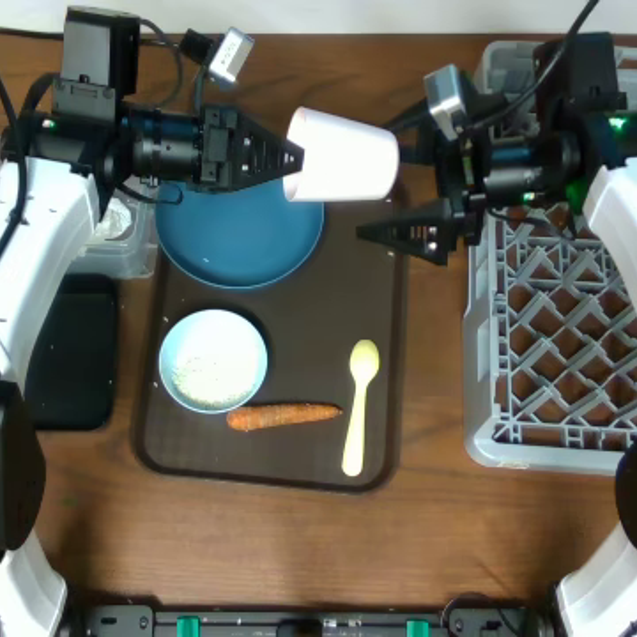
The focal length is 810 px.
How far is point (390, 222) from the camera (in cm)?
64.7
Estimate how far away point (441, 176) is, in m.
0.702
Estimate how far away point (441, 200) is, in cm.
62.8
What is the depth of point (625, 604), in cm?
58.3
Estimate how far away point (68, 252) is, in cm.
56.3
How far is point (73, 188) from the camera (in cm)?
55.0
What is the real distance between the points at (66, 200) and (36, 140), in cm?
6.2
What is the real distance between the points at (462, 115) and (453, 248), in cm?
12.0
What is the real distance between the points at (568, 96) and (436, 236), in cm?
14.6
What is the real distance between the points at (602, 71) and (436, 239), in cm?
17.7
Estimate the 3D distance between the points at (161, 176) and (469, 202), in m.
0.251
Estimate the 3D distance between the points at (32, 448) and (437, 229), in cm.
35.4
